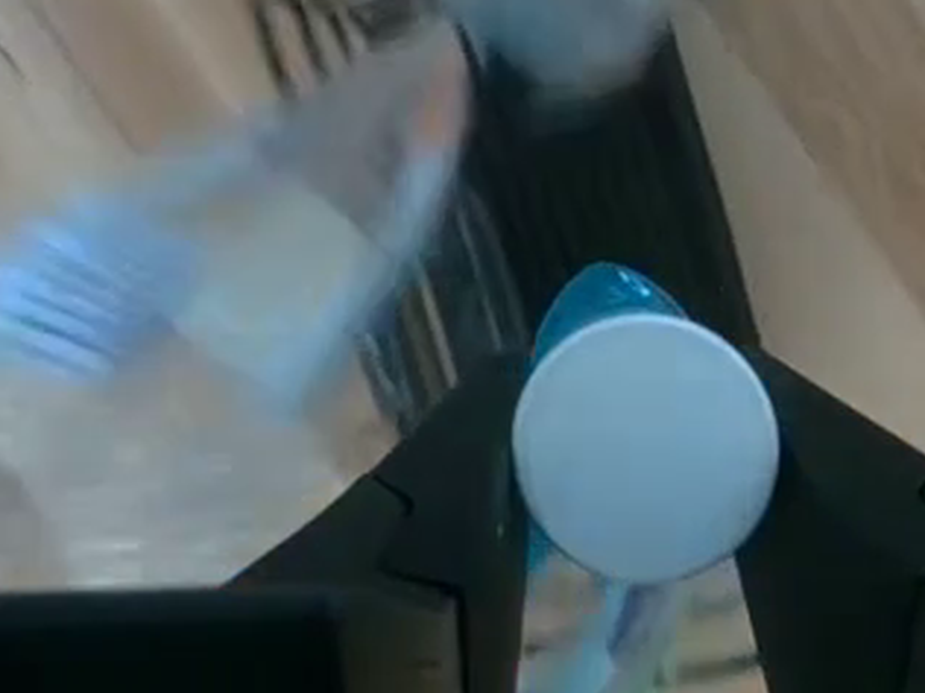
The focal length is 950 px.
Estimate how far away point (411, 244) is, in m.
0.28
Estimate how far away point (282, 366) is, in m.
0.29
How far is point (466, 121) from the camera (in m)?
0.27
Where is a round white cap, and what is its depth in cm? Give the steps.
Position in the image: (642, 434)
Edges: (645, 317), (645, 583)
Span in pixels = 583 - 317 = 266 px
Physical span ~ 2.2 cm
Depth = focal length * physical span / span in pixels = 950 * 2.2 / 266 = 7.9 cm
